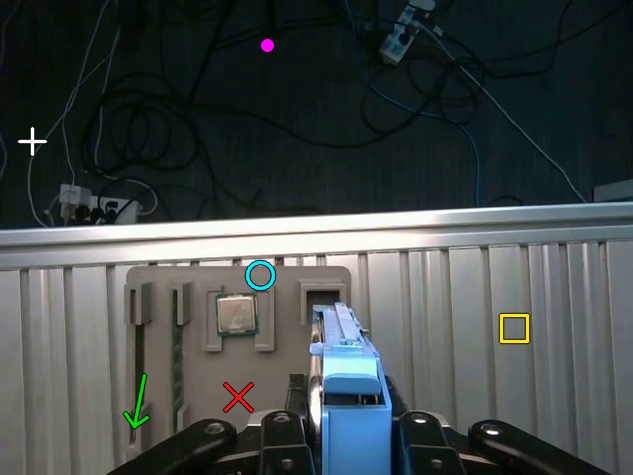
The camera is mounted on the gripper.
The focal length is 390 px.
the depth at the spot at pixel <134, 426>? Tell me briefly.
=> It's roughly 33.8 cm from the lens.
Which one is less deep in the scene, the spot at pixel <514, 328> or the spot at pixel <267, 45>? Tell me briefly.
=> That would be the spot at pixel <514, 328>.
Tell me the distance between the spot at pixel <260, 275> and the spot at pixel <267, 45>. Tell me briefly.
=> roughly 107.0 cm
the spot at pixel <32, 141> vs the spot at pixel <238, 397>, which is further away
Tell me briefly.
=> It's the spot at pixel <32, 141>.
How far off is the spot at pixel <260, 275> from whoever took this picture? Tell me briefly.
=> 36.3 cm, roughly.
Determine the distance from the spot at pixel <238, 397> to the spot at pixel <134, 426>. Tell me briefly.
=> Straight line: 9.2 cm.
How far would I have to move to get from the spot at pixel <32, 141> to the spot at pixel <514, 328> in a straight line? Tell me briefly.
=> The distance is about 140.7 cm.
